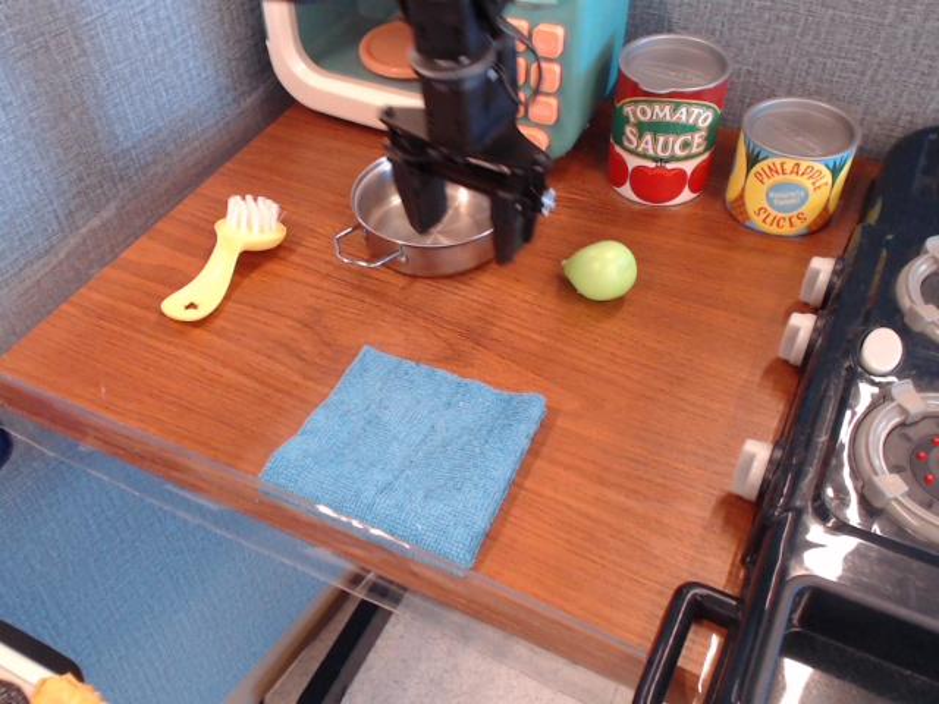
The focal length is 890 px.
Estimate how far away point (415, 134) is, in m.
0.448
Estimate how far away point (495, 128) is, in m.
0.441
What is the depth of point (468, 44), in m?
0.394
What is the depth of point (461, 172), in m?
0.454
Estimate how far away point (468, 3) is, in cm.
38.1
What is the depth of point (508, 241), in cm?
45.3
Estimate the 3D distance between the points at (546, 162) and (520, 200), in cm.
2.4
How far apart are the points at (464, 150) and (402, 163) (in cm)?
4.4
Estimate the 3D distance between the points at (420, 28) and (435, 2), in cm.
1.5
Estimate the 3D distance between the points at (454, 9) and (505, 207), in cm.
9.7
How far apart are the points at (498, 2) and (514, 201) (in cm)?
9.1
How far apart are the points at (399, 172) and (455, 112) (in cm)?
6.0
